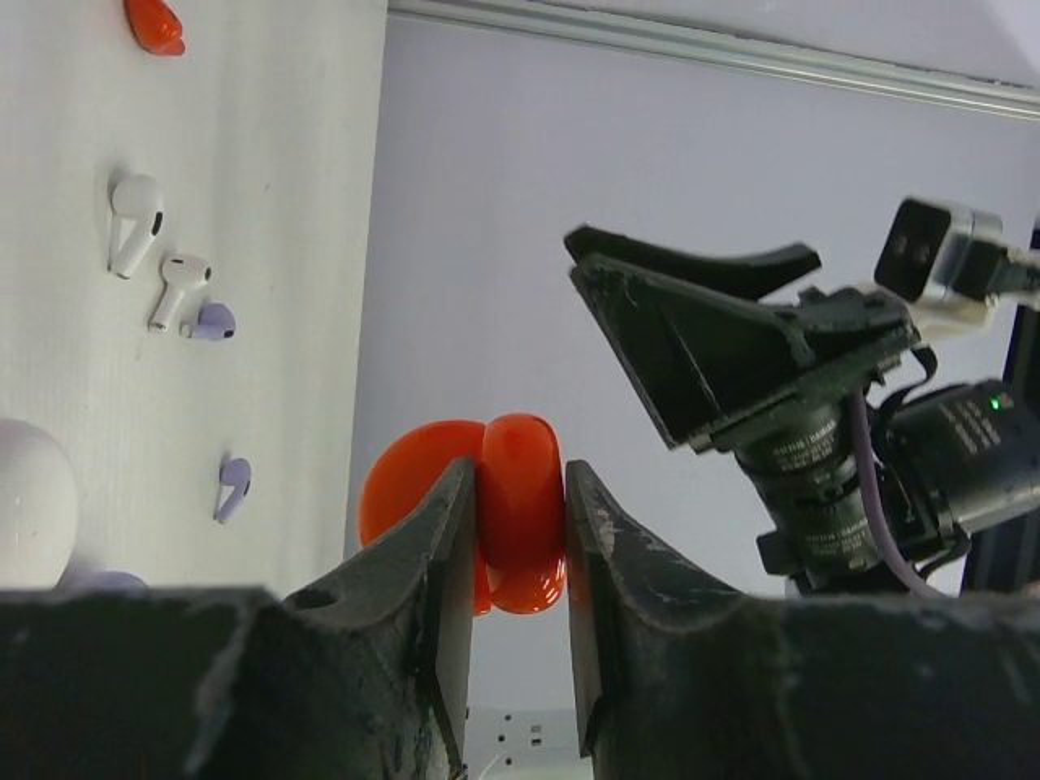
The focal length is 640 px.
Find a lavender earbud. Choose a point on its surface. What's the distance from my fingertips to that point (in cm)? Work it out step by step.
Where the fingertips would meet: pixel (519, 470), depth ≈ 14.9 cm
Lavender earbud: pixel (236, 472), depth ≈ 31.7 cm
Ahead = object depth - fingertip depth = 31.7 - 14.9 = 16.8 cm
Right of the fingertips ≈ -14.5 cm
Down from the fingertips ≈ 2.3 cm
Total distance = sqrt(ahead^2 + right^2 + down^2) = sqrt(16.8^2 + (-14.5)^2 + 2.3^2) = 22.3 cm
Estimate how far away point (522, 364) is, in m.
0.83
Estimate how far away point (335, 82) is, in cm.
48.6
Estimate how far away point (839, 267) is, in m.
0.86
